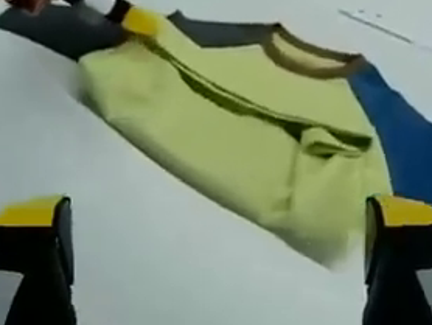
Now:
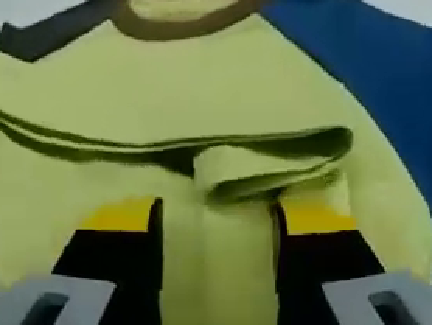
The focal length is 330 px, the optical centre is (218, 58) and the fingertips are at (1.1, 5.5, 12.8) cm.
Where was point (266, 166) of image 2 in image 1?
[335, 142]
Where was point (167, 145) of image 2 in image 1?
[295, 119]
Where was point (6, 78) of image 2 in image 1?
[193, 52]
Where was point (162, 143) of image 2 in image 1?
[293, 117]
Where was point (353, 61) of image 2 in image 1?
[383, 121]
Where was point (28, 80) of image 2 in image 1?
[206, 59]
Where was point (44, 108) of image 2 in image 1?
[221, 79]
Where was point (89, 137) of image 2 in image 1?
[252, 101]
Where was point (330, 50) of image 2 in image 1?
[374, 111]
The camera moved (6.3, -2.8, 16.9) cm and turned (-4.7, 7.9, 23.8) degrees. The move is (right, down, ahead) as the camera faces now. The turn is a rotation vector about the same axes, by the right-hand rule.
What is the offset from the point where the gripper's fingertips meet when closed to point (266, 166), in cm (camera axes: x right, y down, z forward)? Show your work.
Match in image 1: (335, 142)
Lens distortion: significant, but it mostly cancels in the depth
With the camera's turn undone = (335, 142) rotated by (4.7, -7.9, -23.8) degrees = (303, 69)
Shift in y = 69 - 166 = -97 px
Pixels from centre = 69 - 58 = 11 px
Depth = (focal length * move down - pixels from centre * move ahead) / shift = (330 * (-2.8) - 11 * 16.9) / (-97) = (-924 - 185.9) / (-97) = -1109.9 / (-97) = 11.4 cm
Right of the camera: about 1.7 cm
Down from the camera: about 3.9 cm
Offset = (right, down, depth) - fingertips = (1.7, 3.9, 11.4) - (1.1, 5.5, 12.8) = (0.6, -1.6, -1.4) cm
Would closing now pinch that exact spot? maybe
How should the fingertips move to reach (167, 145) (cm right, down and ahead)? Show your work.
Match in image 1: (295, 119)
Lens distortion: small
With the camera's turn undone = (295, 119) rotated by (4.7, -7.9, -23.8) degrees = (261, 65)
Shift in x = 261 - 167 = 94 px
Pixels from centre = 261 - 218 = 43 px
Depth = (focal length * move right - pixels from centre * move ahead) / shift = (330 * 6.3 - 43 * 16.9) / 94 = (2079 - 726.7) / 94 = 1352.3 / 94 = 14.4 cm
Right of the camera = (x - centre x) * depth / focal length = (167 - 218) * 14.4 / 330 = -2.2 cm
Down from the camera = (y - centre y) * depth / focal length = (145 - 58) * 14.4 / 330 = 3.8 cm
Offset = (right, down, depth) - fingertips = (-2.2, 3.8, 14.4) - (1.1, 5.5, 12.8) = (-3.3, -1.7, 1.6) cm
Would closing now pinch that exact spot? no
